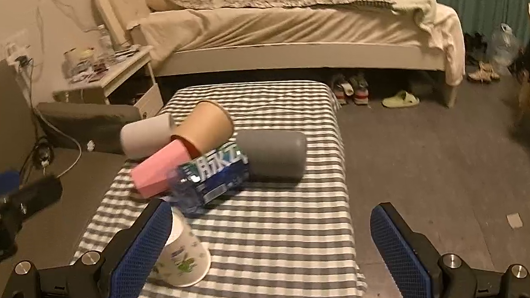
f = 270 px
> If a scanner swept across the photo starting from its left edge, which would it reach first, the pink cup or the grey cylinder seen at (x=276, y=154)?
The pink cup
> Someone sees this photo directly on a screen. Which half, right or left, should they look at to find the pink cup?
Left
